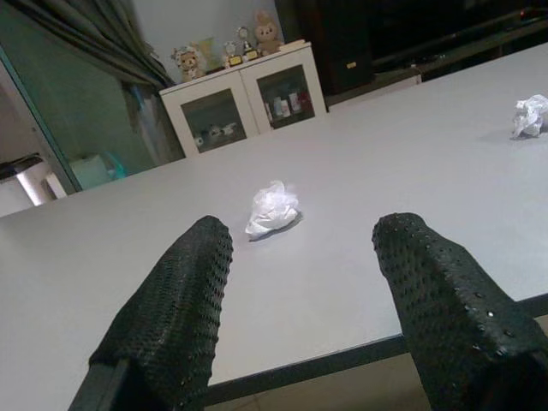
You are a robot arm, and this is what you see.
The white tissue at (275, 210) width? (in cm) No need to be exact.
roughly 4 cm
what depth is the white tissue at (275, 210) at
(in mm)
roughly 361 mm
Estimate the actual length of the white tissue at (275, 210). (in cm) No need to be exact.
roughly 6 cm
